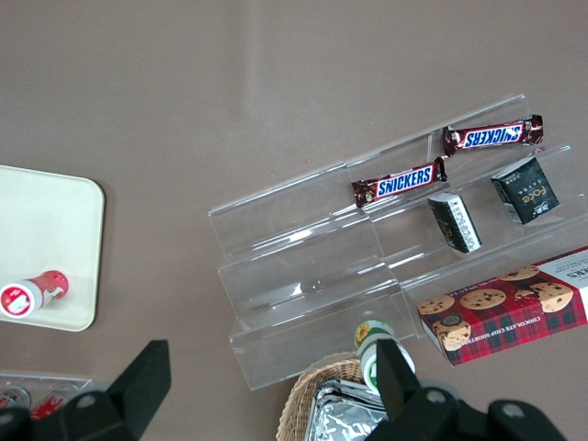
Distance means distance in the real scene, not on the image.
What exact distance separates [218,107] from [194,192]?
138 mm

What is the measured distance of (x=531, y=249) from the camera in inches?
21.08

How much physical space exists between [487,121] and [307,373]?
469 millimetres

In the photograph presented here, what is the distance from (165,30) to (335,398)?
1.986 feet

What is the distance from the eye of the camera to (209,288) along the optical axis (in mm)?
603

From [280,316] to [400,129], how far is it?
343 millimetres

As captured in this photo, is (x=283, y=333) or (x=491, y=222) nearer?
(x=283, y=333)

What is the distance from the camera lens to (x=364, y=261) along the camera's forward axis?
1.678 ft

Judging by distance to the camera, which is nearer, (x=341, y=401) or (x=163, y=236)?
(x=341, y=401)

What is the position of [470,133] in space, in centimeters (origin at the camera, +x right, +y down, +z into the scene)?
(24.6, -12.1, 52.7)

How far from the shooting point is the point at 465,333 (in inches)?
14.89

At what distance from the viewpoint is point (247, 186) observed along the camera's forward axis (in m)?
0.580

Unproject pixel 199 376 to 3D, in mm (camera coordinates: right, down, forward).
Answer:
(-169, 269, 622)

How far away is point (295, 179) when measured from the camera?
57.6 cm

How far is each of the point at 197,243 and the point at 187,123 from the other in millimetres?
190

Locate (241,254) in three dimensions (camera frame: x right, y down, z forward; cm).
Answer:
(-9.4, 5.8, 58.8)

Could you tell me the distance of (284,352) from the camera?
0.509 metres

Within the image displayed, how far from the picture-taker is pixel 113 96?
566mm

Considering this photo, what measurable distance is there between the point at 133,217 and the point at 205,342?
238 mm

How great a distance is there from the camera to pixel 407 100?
56.5 cm
